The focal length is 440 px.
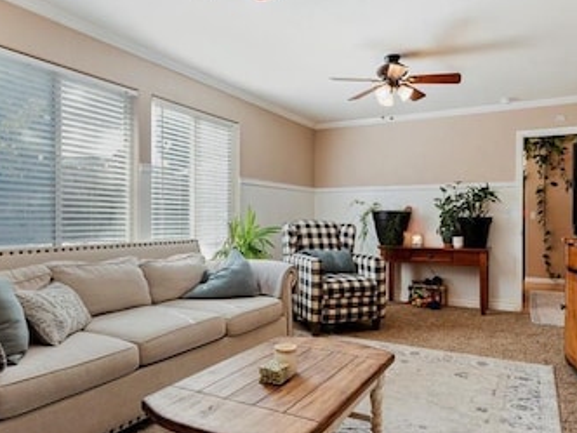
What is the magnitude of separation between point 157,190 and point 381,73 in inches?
84.5

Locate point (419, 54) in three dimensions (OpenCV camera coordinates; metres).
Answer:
(1.09, -1.33, 3.53)

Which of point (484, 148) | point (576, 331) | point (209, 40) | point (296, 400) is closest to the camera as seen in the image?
point (296, 400)

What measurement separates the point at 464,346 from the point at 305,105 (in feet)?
10.5

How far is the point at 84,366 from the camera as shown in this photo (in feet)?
6.37

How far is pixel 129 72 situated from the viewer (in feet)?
11.7

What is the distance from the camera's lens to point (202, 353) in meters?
2.59

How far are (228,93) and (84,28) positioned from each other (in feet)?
5.37

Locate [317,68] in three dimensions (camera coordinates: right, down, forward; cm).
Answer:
(28, -133, 394)

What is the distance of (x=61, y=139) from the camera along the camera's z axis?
3158 mm

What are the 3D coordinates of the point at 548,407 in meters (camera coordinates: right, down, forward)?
(1.45, 1.06, 2.32)

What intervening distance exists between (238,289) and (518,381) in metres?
2.00

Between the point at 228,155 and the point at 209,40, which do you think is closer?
the point at 209,40

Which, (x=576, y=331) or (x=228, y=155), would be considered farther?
(x=228, y=155)

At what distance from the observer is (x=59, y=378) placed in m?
1.84

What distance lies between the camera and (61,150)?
3.16 m

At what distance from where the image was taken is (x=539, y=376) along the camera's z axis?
2.78 m

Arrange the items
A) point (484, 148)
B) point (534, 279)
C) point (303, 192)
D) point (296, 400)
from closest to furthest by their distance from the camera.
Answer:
point (296, 400)
point (484, 148)
point (303, 192)
point (534, 279)

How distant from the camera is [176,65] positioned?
391 cm

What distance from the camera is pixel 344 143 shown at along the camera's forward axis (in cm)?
597

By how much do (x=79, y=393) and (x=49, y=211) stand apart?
1577 mm

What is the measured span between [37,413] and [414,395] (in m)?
1.90

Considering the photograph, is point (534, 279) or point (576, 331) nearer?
point (576, 331)
